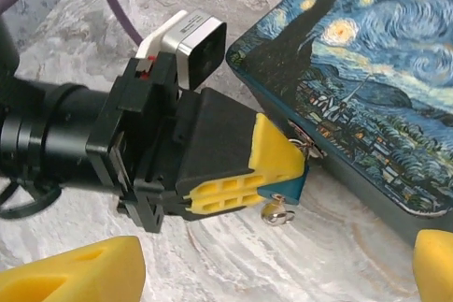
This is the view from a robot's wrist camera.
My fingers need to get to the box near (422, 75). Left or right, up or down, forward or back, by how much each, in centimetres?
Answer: right by 7.9; up by 0.7; forward by 11.4
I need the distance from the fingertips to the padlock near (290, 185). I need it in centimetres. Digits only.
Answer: 11.5
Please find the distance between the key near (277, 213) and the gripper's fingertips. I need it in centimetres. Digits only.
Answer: 15.2
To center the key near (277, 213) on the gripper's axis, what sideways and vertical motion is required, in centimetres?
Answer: right by 0.2; down by 9.2
